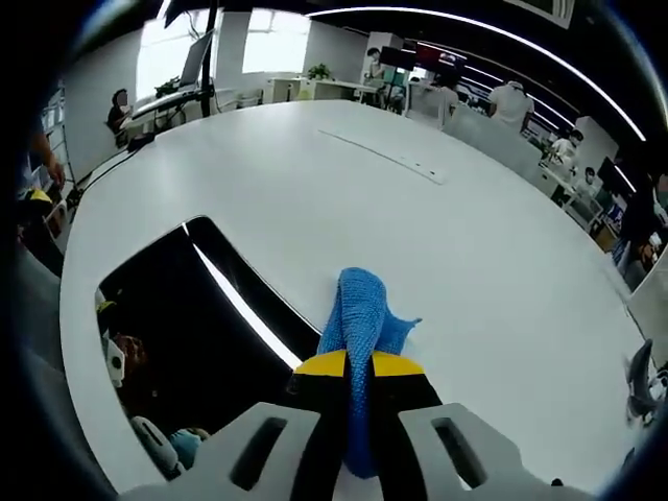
Query: If you measured from the camera, how much farther would the spot at pixel [216, 182] be than the blue cleaning cloth at [360, 334]? Use inches.
Result: around 5.7 in
Query: If you measured from the camera, how much farther would the spot at pixel [344, 122] be than the white table at [418, 240]? Use inches.
Result: around 12.7 in
Query: If you measured from the camera, how much farther would the spot at pixel [528, 255] be than the spot at pixel [265, 212]? Use inches.
Result: around 1.6 in
Query: If you measured from the camera, how much farther would the spot at pixel [427, 187] be than the spot at pixel [189, 209]? Use inches.
Result: around 4.8 in
Query: What's the depth of the spot at pixel [452, 334] in this frame? Use inches.
Result: around 5.9 in
Query: Measure the blue cleaning cloth at [360, 334] to the white table at [418, 240], straight line. Use inches.
Result: around 5.9 in
Query: what is distance between the spot at pixel [216, 182] and the spot at pixel [427, 187]
Use inches.
Result: around 12.2 in
Query: I need the actual distance from the spot at pixel [528, 255] to the spot at pixel [265, 212], not the on-screen one. Use inches.
Result: around 14.5 in
